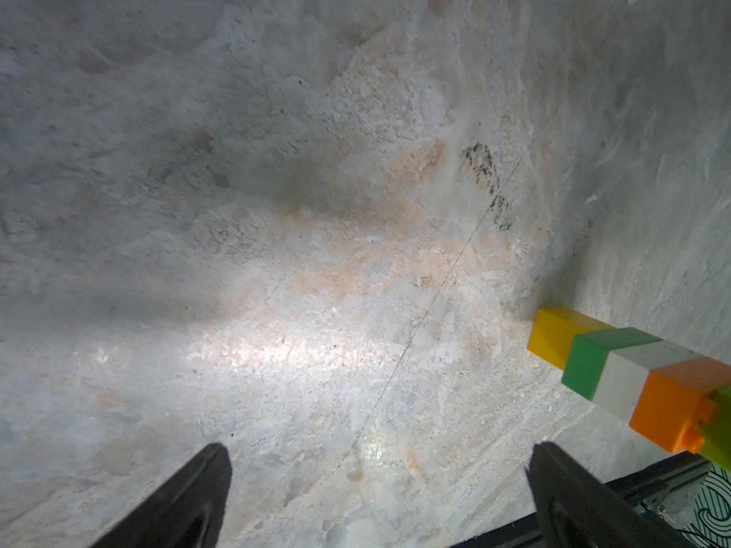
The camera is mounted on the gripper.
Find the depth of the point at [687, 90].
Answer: Relative to the camera, the point at [687, 90] sits at a depth of 22.1cm.
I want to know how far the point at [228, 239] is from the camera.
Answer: The distance between the lens and the point at [228, 239] is 12.9cm.
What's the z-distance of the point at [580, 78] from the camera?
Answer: As far as I can tell, the point at [580, 78] is 17.9cm from the camera.
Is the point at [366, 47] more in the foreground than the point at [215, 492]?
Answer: no
